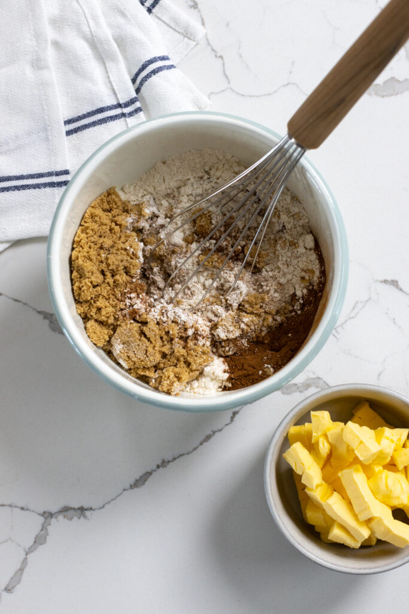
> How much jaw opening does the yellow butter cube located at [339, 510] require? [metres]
0.016
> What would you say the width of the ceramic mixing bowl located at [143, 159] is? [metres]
0.216
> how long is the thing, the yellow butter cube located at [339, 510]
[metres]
0.057
